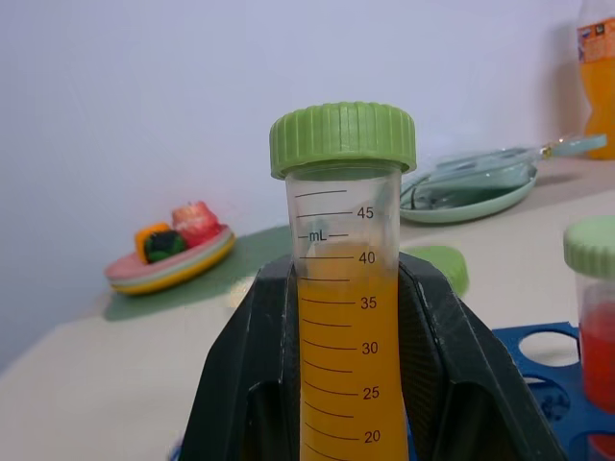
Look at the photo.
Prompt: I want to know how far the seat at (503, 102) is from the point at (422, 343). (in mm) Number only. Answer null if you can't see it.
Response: null

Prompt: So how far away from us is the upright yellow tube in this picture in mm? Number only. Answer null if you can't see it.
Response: 82

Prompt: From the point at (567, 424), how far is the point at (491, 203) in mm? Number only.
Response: 326

